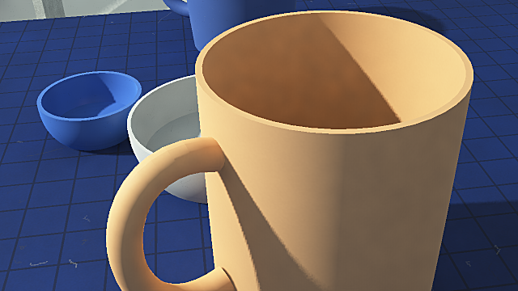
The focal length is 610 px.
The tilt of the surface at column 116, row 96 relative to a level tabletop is 71 degrees.
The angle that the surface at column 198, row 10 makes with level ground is 86 degrees.
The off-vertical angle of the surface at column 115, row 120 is 2 degrees.
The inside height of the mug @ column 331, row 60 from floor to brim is 86 mm.
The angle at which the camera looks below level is 34 degrees.
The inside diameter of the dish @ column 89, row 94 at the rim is 48 mm.
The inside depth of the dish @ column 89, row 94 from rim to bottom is 16 mm.
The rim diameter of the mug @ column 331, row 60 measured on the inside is 76 mm.
